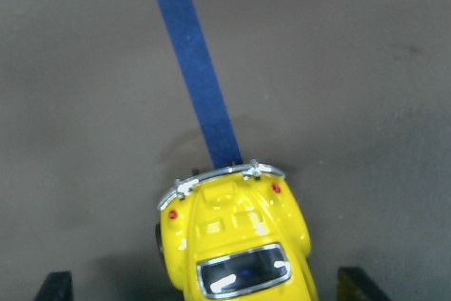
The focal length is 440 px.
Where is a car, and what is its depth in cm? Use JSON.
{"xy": [234, 243], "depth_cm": 12.7}
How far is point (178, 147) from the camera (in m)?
0.149
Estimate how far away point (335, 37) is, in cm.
13.7
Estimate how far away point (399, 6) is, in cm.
13.5
